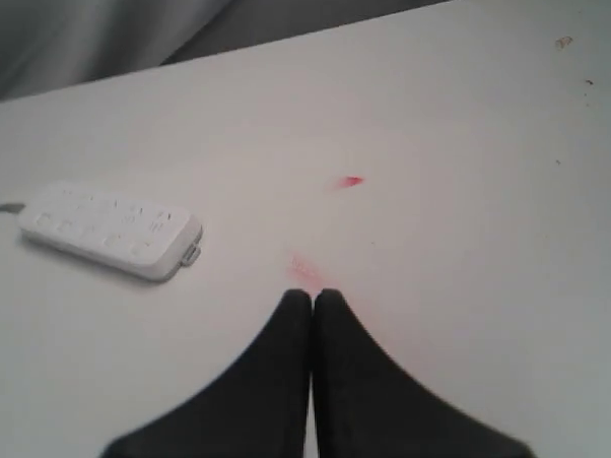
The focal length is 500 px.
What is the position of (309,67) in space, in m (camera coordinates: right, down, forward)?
(0.004, -0.202, 0.621)

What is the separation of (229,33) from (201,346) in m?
0.487

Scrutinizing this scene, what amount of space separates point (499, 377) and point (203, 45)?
618mm

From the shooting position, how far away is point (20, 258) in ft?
1.872

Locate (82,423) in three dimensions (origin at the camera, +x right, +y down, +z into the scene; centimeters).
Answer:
(-17.4, 15.2, 40.0)

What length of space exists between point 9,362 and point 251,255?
9.66 inches

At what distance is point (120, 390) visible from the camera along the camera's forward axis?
1.338ft

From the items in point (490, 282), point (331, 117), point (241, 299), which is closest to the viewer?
point (490, 282)

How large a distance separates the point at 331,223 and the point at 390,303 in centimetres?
10.1

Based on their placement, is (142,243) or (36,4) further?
(36,4)

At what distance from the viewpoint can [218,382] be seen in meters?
0.079

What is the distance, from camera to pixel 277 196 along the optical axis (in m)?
0.491

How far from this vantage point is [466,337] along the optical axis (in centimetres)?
33.6

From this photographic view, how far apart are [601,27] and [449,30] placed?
0.152m

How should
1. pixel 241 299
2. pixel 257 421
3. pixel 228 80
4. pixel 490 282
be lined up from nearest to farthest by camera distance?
pixel 257 421 → pixel 490 282 → pixel 241 299 → pixel 228 80

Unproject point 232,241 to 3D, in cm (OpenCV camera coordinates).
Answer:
(-6.9, 1.1, 47.3)

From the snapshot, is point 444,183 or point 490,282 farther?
point 444,183

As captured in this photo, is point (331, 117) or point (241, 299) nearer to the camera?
point (241, 299)

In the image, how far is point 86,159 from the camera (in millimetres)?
664

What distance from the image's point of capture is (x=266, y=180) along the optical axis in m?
0.512

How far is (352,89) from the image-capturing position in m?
0.560

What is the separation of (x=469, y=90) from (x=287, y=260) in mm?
246

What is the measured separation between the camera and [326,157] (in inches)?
19.80
